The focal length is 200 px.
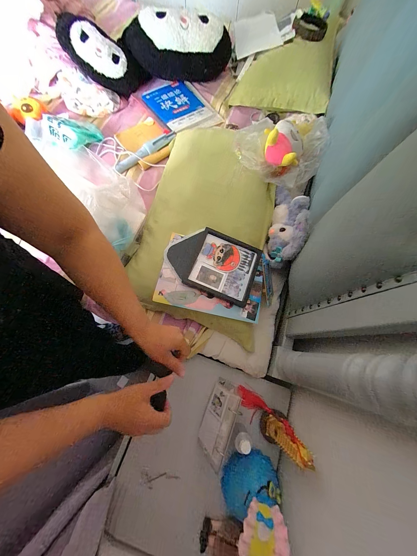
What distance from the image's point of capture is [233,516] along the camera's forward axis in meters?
0.465

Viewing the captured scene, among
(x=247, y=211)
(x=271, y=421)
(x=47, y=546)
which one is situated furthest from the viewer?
(x=247, y=211)

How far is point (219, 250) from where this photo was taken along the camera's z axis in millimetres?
532

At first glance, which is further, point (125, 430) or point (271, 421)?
point (271, 421)

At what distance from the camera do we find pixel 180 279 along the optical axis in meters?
0.513

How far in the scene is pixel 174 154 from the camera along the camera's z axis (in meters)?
0.729

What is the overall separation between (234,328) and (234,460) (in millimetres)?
333

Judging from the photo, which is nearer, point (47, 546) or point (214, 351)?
point (47, 546)

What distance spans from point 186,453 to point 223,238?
1.911 ft

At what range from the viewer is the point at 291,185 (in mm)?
593

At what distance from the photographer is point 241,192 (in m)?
0.601

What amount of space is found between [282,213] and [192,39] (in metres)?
1.021

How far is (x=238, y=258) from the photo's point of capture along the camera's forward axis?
537 millimetres

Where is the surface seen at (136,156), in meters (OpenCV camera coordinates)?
(-0.258, -0.435, 0.721)

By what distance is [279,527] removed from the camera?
356 millimetres

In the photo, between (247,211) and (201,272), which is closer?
(201,272)

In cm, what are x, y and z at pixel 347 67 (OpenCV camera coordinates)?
(31.7, -48.1, 46.0)

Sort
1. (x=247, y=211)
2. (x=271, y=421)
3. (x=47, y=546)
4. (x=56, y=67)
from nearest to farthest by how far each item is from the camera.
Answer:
1. (x=47, y=546)
2. (x=271, y=421)
3. (x=247, y=211)
4. (x=56, y=67)

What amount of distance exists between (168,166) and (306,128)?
54.0 cm

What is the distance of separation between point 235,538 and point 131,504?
24.8 cm

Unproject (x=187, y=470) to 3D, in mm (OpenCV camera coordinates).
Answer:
(-53, 486, 509)

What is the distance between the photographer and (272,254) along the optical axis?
0.579 meters

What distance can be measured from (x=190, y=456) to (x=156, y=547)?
172 millimetres
